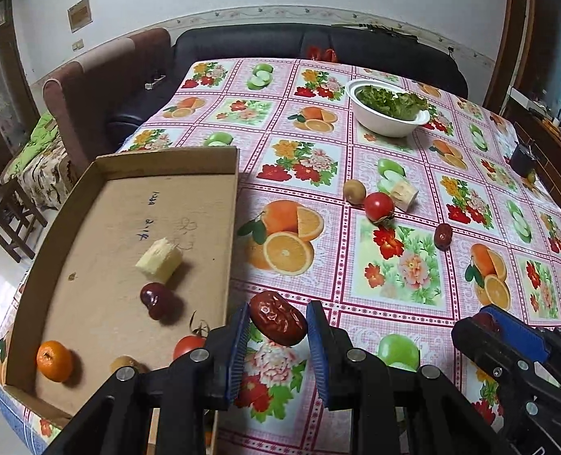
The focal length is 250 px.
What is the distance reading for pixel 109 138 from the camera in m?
1.108

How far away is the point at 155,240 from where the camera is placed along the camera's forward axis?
22.5 cm

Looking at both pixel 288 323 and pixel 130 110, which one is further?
pixel 130 110

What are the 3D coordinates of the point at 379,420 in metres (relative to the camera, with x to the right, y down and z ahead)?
(0.026, 0.049, 0.047)

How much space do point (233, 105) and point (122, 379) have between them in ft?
1.485

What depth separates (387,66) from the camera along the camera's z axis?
1110 mm

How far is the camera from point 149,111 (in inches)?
41.72

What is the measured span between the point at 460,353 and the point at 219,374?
213mm

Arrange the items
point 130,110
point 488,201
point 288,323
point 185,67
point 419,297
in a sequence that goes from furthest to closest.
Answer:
point 185,67 → point 130,110 → point 488,201 → point 419,297 → point 288,323

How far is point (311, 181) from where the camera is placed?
29.2cm

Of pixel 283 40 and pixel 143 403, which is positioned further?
pixel 283 40

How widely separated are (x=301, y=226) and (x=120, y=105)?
1426mm

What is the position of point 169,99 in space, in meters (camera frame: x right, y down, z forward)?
(-0.604, -0.720, 1.160)

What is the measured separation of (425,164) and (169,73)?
1647 mm

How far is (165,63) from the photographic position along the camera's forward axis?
1288 millimetres

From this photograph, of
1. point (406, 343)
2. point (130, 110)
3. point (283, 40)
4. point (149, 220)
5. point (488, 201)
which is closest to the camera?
point (406, 343)

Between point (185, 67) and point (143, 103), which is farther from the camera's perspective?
point (185, 67)

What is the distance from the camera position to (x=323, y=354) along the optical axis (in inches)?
3.09

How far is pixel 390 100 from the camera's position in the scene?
0.354 metres

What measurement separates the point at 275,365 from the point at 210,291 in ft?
0.263

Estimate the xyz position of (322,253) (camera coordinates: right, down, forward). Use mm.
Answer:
(38, 24, 229)

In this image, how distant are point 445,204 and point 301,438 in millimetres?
310

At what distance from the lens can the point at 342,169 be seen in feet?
1.007
